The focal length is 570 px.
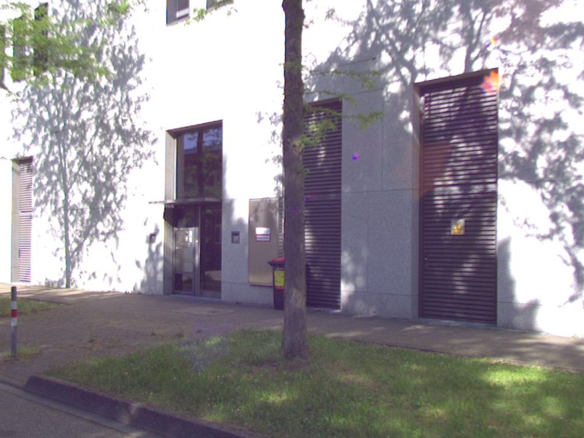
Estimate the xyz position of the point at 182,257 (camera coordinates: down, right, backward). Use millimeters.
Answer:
(977, -2924, -14846)

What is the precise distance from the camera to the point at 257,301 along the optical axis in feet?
41.2

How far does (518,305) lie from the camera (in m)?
9.34

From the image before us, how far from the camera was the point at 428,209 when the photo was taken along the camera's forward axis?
1057 centimetres

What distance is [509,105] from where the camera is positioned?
9.54m

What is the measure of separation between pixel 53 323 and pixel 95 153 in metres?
7.06

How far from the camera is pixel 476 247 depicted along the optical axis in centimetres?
1002

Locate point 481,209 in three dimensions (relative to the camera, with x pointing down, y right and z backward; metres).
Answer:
(-0.15, 3.23, -10.05)

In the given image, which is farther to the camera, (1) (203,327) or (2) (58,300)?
(2) (58,300)

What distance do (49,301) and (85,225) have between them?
2862 mm

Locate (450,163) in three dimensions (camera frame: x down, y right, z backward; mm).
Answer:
(-944, 2794, -10394)

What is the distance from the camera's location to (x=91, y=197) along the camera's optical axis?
16501 millimetres

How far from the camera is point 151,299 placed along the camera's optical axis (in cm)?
1473

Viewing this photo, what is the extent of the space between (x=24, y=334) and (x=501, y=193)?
864cm

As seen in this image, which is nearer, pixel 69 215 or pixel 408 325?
pixel 408 325

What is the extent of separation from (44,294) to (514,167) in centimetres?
1370

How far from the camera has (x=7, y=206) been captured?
19695 millimetres

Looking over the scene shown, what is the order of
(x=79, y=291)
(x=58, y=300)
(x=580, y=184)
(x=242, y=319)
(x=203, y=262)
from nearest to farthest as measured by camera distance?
1. (x=580, y=184)
2. (x=242, y=319)
3. (x=203, y=262)
4. (x=58, y=300)
5. (x=79, y=291)

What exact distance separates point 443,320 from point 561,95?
160 inches

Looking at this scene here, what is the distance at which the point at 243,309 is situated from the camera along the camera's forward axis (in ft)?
41.4

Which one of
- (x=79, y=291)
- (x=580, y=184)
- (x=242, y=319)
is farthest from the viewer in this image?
(x=79, y=291)

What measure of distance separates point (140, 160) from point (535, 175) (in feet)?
32.8
